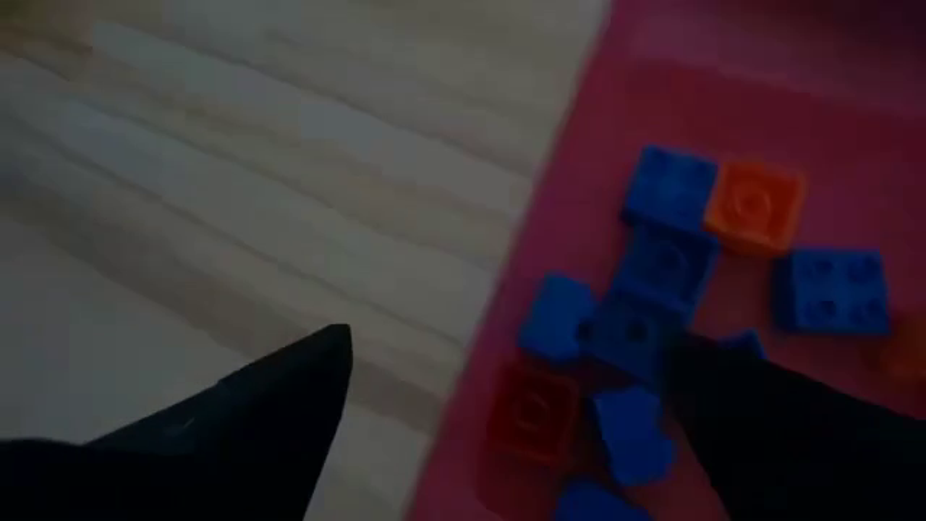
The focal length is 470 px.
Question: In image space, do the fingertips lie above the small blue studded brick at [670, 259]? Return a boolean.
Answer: false

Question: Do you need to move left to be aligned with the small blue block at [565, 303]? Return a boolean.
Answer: false

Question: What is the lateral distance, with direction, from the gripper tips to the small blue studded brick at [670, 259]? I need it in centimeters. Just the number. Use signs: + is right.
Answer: +7.4

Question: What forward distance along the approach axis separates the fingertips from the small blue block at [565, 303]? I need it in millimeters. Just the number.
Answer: 74

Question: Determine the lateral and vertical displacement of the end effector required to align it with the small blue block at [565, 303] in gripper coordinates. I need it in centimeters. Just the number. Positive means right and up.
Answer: (+2.8, -2.5)

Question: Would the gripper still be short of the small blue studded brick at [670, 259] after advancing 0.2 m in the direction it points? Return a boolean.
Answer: false

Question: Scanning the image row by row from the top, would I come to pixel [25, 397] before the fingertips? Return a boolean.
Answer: false

